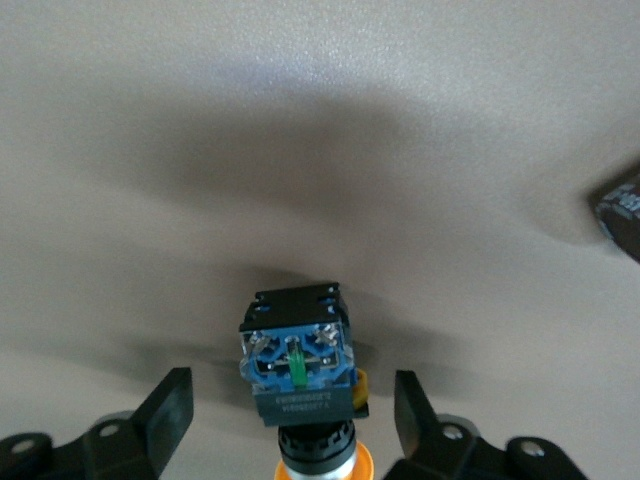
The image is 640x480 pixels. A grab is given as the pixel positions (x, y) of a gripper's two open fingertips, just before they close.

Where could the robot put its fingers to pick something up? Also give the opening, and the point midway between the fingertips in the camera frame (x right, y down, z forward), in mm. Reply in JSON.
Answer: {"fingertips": [[225, 351], [383, 336]], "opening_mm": 60, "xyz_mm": [-7, 39, 146]}

